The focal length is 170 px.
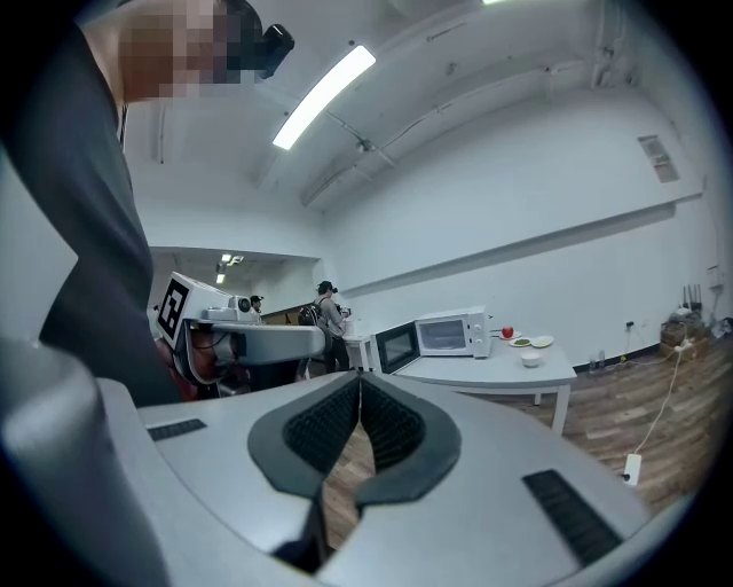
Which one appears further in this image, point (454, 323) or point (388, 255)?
point (388, 255)

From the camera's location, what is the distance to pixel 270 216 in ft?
7.908

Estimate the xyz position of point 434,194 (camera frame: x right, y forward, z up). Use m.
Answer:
(0.846, 1.855, 1.161)

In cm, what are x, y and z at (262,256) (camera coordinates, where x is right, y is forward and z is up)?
(-159.6, 245.7, 53.3)

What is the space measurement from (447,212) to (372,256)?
117.7cm

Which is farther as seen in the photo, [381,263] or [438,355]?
[381,263]

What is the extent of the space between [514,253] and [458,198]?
85.8 cm

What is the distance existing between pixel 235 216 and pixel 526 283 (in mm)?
3686

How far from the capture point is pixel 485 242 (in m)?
1.543

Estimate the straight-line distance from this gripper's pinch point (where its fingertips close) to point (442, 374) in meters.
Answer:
0.845

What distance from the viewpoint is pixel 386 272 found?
238.7 centimetres

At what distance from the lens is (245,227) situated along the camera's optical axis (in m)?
2.112

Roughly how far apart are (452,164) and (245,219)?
285.2 cm

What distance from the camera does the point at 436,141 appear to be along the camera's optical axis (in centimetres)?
173.9

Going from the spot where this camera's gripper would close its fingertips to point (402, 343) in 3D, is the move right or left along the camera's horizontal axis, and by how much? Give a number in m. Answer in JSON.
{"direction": "right", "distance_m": 0.232}

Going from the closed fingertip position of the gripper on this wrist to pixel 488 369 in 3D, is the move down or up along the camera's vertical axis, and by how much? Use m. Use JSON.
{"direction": "down", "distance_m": 0.315}

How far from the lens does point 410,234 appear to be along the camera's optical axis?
82.97 inches

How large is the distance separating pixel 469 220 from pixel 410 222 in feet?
2.368

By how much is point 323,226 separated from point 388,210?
144.2cm

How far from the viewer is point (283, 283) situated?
14.827 feet

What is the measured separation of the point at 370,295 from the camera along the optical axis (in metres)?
2.783

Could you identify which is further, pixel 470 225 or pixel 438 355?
pixel 470 225

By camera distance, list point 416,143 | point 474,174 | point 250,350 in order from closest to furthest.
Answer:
point 250,350
point 474,174
point 416,143

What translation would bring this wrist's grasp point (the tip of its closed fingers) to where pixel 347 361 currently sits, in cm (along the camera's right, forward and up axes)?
(-25.0, 236.5, -101.8)

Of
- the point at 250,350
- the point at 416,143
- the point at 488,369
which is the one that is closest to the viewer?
the point at 250,350

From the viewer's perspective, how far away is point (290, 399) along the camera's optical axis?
0.072 meters

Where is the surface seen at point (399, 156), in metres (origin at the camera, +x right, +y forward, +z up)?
(0.489, 2.080, 1.904)
